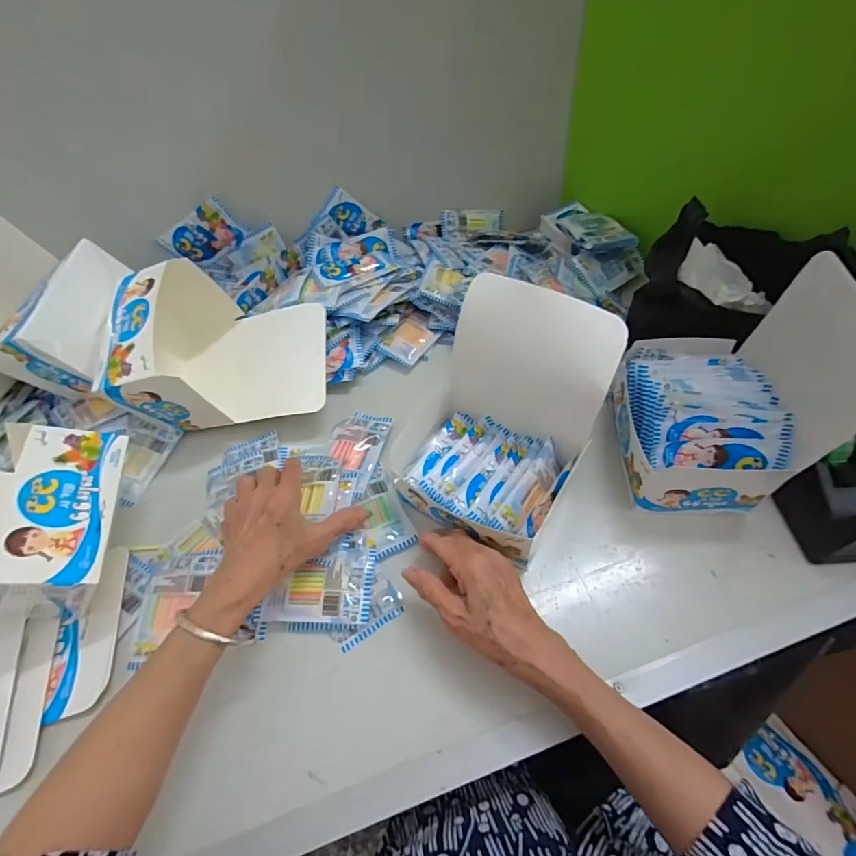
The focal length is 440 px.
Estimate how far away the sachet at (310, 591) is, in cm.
39.9
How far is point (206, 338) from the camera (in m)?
0.43
